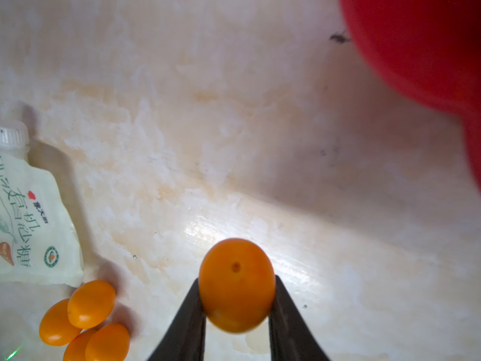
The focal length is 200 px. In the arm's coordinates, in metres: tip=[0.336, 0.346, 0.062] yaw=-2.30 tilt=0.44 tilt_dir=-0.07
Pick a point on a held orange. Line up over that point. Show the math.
Held orange: pixel (236, 284)
Where the gripper would land: (235, 287)
Offset right in the picture ≈ 0.006 m
Offset up in the picture ≈ 0.015 m
Picture right, in the arm's axes = (cos(yaw), sin(yaw)) = (cos(-2.30), sin(-2.30)) = (-0.666, -0.746)
Picture up, in the arm's axes = (-sin(yaw), cos(yaw)) = (0.746, -0.666)
Move = offset right × picture right + offset up × picture up = 0.006 × (-0.666, -0.746) + 0.015 × (0.746, -0.666) = (0.007, -0.014) m
Target = tip + move = (0.336, 0.346) + (0.007, -0.014) = (0.343, 0.332) m
Distance to move = √(0.007² + (-0.014)²) = 0.016 m
Lined up to begin with (within 0.02 m)? 0.016 < 0.02, so yes
